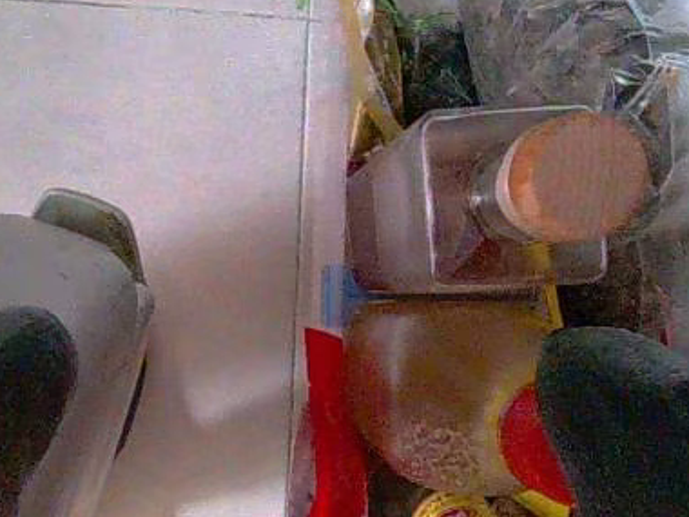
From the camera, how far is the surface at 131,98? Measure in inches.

The depth is 22.2 inches.

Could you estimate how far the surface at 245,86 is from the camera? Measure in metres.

Looks like 0.580 metres.

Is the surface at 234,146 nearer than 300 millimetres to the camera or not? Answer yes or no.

No.

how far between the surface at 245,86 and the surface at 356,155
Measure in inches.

They're about 8.3 inches apart.

